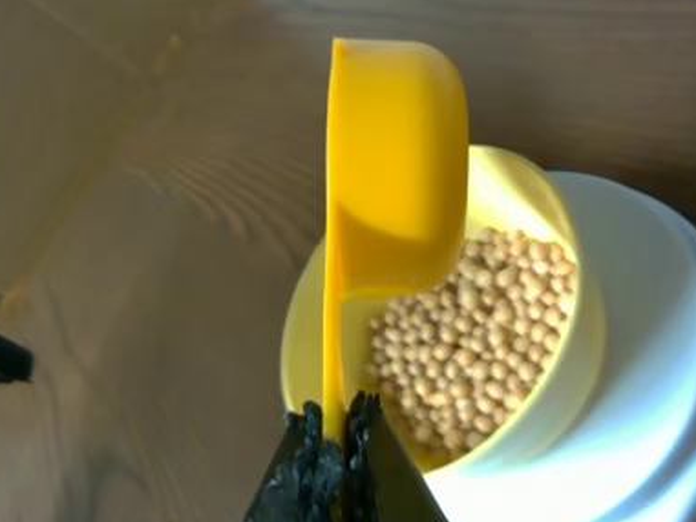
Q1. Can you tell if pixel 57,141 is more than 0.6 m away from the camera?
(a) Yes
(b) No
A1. (a)

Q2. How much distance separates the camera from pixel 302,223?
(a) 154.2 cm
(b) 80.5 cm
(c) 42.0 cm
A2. (c)

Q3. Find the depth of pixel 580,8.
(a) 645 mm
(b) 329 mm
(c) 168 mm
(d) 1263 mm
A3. (b)

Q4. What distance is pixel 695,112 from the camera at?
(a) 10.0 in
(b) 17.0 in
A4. (a)

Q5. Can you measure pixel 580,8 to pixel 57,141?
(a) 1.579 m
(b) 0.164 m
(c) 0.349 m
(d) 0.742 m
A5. (d)

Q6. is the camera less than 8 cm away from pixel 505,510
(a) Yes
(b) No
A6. (b)

